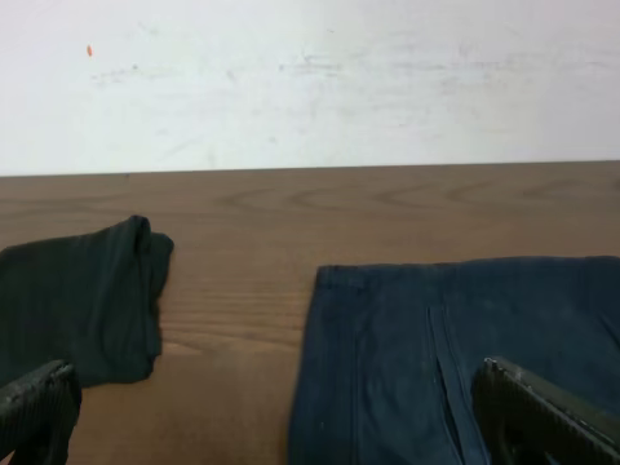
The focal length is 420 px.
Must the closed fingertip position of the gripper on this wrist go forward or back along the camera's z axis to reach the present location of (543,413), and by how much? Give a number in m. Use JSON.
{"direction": "back", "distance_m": 0.020}

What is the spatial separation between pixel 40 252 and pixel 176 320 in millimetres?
151

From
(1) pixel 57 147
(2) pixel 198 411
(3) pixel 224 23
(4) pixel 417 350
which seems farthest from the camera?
(1) pixel 57 147

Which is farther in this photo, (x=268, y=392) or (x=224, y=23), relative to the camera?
(x=224, y=23)

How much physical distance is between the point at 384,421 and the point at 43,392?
23.0 cm

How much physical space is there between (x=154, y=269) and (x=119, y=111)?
276mm

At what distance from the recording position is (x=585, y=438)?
66 millimetres

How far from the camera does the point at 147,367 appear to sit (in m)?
0.290

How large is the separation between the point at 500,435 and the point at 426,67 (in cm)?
54.0

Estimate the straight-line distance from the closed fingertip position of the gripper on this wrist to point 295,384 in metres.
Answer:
0.210

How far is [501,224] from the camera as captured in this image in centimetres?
49.5

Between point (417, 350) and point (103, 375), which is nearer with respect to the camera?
point (103, 375)

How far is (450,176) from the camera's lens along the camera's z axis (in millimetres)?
603

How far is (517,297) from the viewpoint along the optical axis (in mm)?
370

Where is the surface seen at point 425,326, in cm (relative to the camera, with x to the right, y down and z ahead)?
(9.0, 7.4, 33.9)

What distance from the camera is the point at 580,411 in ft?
0.243

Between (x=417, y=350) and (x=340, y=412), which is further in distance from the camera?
(x=417, y=350)

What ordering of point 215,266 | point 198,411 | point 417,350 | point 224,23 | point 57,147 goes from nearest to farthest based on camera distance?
1. point 198,411
2. point 417,350
3. point 215,266
4. point 224,23
5. point 57,147

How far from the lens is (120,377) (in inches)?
11.09

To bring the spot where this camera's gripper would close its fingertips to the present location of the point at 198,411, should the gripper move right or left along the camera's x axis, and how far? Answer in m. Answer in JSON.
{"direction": "left", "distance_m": 0.066}

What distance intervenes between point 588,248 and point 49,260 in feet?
1.744

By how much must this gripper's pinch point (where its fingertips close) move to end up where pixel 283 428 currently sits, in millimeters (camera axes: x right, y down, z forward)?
(-9, 90, 169)

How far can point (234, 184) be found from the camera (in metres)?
0.563

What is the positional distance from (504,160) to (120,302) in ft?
1.825

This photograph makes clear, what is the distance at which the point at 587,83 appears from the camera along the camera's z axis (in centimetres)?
58.6

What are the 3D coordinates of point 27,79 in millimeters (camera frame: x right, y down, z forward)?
(-360, -196, 505)

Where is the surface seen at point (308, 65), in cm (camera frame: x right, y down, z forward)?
(-0.4, -21.2, 53.3)
